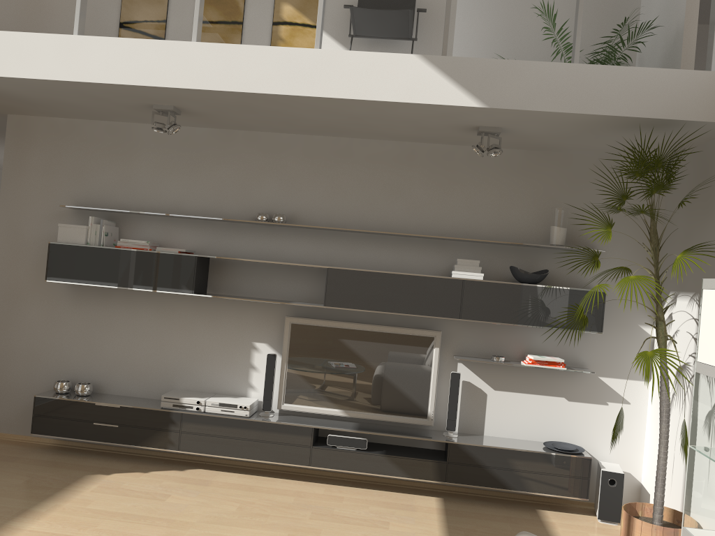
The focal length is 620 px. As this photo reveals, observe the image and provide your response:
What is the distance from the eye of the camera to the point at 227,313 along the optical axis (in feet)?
16.4

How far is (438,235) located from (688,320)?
1843 millimetres

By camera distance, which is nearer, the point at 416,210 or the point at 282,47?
the point at 282,47

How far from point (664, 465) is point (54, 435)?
434cm

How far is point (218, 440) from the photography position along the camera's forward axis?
4.69m

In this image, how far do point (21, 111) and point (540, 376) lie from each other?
4652mm

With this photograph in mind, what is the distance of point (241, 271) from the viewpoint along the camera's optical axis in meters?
5.00

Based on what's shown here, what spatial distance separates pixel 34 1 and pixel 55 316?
2.65 m

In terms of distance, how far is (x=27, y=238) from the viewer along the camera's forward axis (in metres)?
5.16

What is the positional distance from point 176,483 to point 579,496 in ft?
9.53

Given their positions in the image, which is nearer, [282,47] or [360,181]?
[282,47]

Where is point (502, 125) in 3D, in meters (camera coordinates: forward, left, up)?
(4.14, -0.97, 0.95)

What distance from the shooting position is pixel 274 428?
465 cm

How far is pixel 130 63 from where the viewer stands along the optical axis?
156 inches

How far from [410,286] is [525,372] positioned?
1145mm

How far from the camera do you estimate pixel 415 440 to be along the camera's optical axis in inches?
191

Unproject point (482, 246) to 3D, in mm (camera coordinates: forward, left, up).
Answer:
(4834, -973, 172)

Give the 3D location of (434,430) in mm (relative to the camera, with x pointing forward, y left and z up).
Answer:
(4835, -603, -1268)

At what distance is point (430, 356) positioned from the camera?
15.6ft

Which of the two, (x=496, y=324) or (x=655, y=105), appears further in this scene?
(x=496, y=324)

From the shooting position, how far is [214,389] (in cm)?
500
